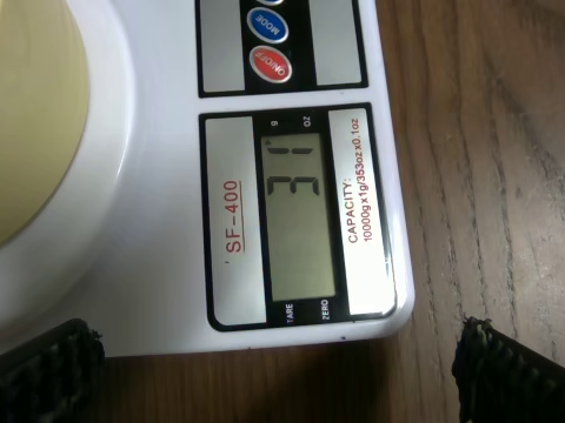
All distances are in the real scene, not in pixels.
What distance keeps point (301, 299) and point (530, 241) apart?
0.080m

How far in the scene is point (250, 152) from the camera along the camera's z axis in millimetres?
121

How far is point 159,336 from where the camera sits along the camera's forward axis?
11.1 cm

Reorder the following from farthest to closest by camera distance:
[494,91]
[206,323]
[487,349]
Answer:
[494,91]
[206,323]
[487,349]

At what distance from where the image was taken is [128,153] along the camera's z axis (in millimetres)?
114

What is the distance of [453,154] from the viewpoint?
134mm

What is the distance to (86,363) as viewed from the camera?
95mm

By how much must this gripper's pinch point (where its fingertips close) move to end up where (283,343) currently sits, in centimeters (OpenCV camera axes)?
(0.1, 0.4, 1.5)

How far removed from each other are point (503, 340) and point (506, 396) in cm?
1.1

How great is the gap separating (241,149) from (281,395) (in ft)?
0.267

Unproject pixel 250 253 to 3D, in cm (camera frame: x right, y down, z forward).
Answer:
(-1.0, 1.3, 11.5)

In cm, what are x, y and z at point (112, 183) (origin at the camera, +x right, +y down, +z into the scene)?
(-4.9, -0.8, 11.1)

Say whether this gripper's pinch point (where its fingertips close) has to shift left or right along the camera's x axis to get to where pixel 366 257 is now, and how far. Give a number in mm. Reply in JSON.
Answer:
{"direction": "right", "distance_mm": 27}

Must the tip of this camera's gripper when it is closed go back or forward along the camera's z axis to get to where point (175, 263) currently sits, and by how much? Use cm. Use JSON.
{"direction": "forward", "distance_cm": 1.9}

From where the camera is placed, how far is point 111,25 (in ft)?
0.387

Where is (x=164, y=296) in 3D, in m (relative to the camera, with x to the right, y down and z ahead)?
(-0.035, 0.025, 0.113)

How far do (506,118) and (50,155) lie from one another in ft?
0.477

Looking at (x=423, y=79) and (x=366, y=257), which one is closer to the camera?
(x=366, y=257)

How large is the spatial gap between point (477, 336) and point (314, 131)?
0.074 m

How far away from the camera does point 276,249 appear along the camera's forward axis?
0.379 ft

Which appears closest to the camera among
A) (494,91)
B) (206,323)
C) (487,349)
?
(487,349)

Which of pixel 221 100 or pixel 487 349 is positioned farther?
pixel 221 100

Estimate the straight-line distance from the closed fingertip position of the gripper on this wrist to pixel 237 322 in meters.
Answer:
0.020

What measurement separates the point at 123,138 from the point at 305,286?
6.9 centimetres

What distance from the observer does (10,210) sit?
0.094 metres

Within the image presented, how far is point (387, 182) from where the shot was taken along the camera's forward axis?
0.395ft

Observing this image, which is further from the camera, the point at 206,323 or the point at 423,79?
the point at 423,79
